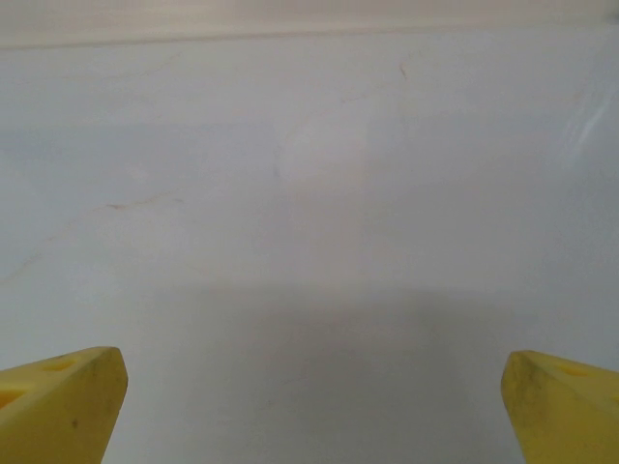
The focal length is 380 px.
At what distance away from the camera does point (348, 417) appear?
0.161 m

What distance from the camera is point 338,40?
0.374m

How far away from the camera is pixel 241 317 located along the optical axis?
0.193 m

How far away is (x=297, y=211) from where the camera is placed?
0.236 metres

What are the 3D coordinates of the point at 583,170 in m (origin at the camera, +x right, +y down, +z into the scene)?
(0.179, -0.040, 0.244)

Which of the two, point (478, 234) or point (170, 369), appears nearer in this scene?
point (170, 369)

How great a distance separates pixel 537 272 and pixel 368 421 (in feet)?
0.390

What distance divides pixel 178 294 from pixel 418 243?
0.135m

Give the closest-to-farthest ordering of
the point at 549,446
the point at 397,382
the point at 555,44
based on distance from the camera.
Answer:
the point at 549,446, the point at 397,382, the point at 555,44

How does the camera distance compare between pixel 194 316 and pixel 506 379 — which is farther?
pixel 194 316

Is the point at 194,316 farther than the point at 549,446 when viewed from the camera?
Yes

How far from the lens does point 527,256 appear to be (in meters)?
0.205

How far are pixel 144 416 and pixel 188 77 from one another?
11.29 inches

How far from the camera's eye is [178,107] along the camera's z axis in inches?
12.38

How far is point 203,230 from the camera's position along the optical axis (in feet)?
0.755

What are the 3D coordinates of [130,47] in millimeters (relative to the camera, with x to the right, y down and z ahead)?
(-183, -190, 387)

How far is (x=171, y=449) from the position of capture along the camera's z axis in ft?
0.513

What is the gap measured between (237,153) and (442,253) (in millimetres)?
156

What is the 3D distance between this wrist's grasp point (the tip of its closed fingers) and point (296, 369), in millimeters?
86

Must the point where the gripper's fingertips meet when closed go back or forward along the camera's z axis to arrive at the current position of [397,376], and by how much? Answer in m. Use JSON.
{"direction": "forward", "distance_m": 0.076}

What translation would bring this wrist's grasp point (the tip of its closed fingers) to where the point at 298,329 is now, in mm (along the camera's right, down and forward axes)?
(-6, 14, 93)

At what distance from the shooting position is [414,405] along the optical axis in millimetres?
162

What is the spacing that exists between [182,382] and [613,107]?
347 millimetres

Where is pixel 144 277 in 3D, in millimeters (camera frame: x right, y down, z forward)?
(-91, 26, 211)

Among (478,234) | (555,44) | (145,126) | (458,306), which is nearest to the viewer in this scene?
(458,306)

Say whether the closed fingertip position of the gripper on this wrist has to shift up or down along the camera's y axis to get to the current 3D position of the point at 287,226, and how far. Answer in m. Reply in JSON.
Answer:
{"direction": "up", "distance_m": 0.037}

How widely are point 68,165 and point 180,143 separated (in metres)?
0.082
